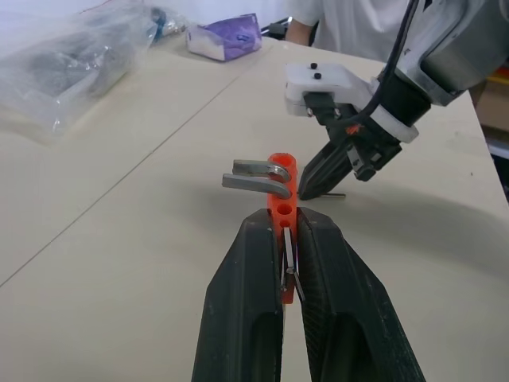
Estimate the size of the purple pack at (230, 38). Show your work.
Physical size ~ 13.6 cm
Opposite edges: (187, 48), (260, 32)
Apparent size = sqrt((260 - 187)**2 + (48 - 32)**2) = 75 px
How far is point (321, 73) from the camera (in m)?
0.24
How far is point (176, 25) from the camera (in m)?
0.62
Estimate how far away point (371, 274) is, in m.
0.07
